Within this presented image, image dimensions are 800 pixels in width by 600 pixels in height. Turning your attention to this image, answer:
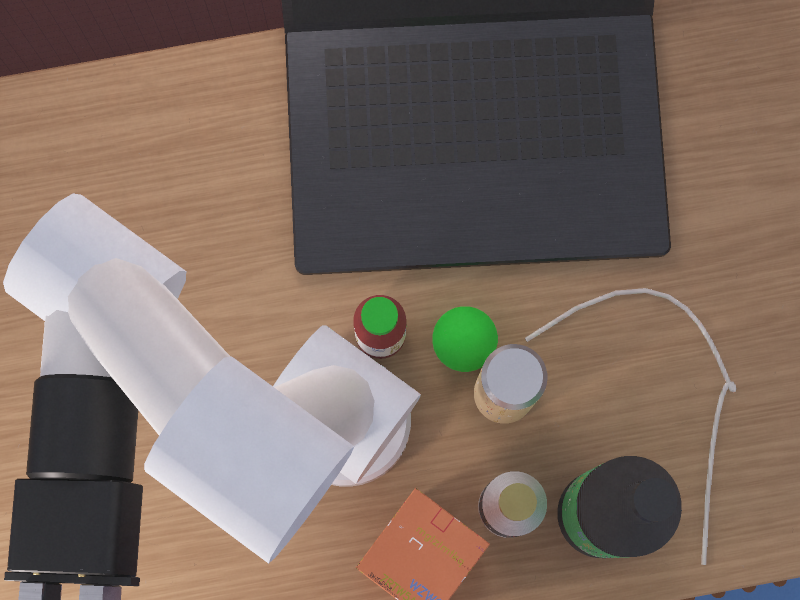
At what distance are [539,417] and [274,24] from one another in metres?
0.913

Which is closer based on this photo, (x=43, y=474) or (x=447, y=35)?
(x=43, y=474)

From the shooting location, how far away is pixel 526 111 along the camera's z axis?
1467 mm

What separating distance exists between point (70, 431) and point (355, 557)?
1.317 feet

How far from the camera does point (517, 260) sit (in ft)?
4.745

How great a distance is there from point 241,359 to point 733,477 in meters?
0.443

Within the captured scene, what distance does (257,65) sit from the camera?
148.6 centimetres

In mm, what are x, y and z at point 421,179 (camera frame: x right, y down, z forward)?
(19, -107, 1457)

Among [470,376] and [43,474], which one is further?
[470,376]

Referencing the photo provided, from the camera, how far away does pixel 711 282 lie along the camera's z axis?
57.30 inches

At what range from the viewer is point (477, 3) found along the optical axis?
1465mm

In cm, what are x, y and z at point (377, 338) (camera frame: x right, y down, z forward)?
(-1.9, 3.2, 135.7)

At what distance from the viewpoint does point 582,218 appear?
4.764ft

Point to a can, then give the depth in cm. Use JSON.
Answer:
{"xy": [510, 383], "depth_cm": 130.6}

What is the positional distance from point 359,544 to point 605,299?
0.305 metres

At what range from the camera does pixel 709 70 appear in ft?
4.879

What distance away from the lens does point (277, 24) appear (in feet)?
7.111

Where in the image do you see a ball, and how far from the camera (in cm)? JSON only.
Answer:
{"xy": [464, 338], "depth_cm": 138.9}
